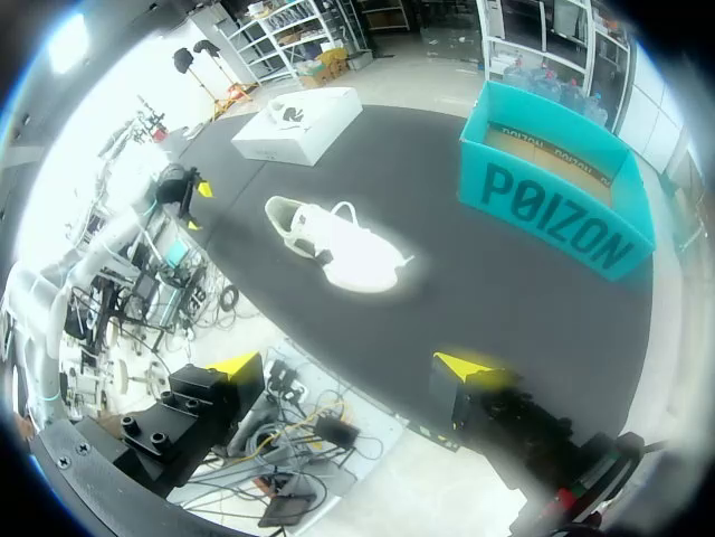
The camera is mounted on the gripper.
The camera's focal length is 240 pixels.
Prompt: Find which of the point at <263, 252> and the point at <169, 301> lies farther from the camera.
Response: point at <169, 301>

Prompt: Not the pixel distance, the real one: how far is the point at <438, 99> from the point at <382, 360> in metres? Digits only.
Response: 2.398

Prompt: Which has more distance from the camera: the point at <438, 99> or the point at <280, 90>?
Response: point at <280, 90>

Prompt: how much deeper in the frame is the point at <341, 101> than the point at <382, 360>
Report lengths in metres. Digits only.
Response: 0.197

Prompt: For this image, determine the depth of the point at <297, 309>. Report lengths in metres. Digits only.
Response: 0.455

